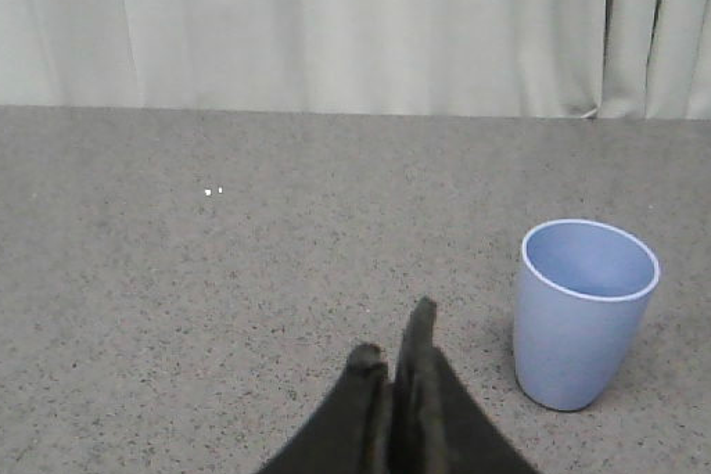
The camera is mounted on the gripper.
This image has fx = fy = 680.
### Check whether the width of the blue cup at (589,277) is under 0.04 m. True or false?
false

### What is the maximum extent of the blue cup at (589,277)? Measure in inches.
4.7 in

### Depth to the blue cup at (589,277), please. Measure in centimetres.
43.9 cm

